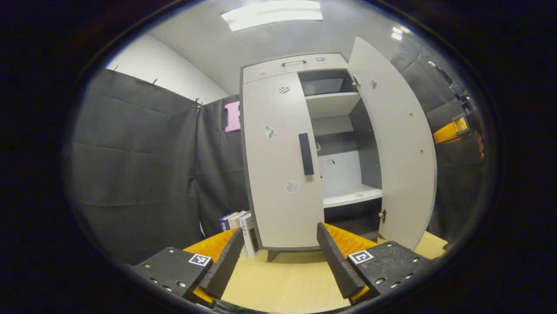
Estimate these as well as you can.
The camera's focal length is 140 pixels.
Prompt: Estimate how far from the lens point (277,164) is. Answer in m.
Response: 0.511 m

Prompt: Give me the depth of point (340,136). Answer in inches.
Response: 29.6 in

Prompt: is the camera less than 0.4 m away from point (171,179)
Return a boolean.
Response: false

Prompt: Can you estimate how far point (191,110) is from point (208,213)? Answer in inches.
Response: 47.1 in

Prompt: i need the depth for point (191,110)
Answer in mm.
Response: 1203 mm

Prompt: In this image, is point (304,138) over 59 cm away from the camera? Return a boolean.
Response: false

